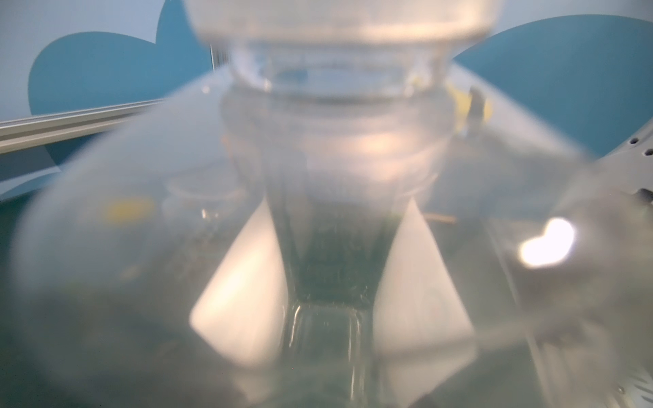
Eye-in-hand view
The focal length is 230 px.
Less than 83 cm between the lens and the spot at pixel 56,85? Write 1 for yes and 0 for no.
1
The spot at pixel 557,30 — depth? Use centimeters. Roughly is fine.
Maybe 37 cm.
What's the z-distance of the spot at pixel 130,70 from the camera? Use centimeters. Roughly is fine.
Close to 43 cm.
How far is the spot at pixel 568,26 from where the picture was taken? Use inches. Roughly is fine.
Somewhere near 14 in.
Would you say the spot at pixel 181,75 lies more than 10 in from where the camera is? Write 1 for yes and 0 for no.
1
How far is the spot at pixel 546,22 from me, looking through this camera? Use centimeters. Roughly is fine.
Around 38 cm.
